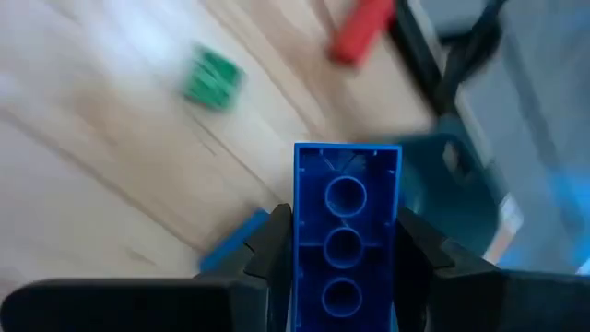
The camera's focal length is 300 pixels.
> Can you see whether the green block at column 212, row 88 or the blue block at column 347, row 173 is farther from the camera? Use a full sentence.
In this photo, of the green block at column 212, row 88 and the blue block at column 347, row 173, the more distant one is the green block.
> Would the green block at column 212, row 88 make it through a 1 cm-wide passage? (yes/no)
no
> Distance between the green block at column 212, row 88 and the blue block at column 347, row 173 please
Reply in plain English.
Straight-line distance, the green block at column 212, row 88 to the blue block at column 347, row 173: 0.134 m.
